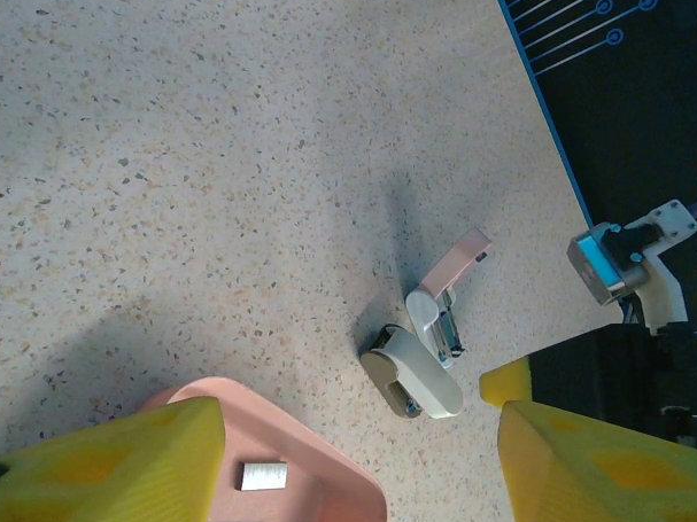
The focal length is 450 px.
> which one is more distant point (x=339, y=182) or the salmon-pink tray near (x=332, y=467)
point (x=339, y=182)
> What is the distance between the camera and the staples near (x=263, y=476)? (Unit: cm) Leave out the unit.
22.0
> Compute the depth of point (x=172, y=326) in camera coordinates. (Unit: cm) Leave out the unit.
20.8
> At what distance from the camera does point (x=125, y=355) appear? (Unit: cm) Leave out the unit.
19.2
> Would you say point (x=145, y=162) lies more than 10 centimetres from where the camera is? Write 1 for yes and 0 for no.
1
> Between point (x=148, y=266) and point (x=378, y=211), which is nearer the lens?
point (x=148, y=266)
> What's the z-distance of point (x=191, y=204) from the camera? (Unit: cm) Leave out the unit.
22.4
